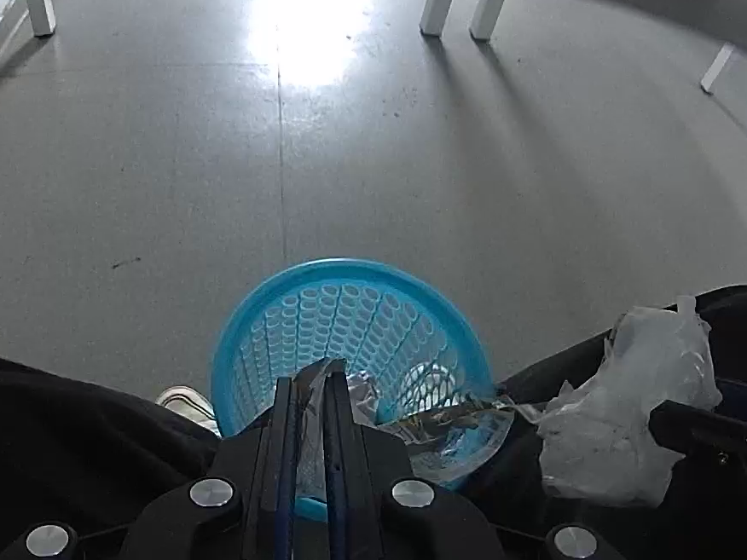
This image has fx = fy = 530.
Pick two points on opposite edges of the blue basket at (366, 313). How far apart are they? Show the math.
Actual size: about 25.1 cm
Edge pixels: (215, 353), (471, 330)
Size in pixels = sqrt((471 - 215)^2 + (353 - 330)^2) = 257 px
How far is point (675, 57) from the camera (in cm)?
151.6
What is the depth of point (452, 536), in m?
0.07
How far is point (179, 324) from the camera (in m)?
0.75
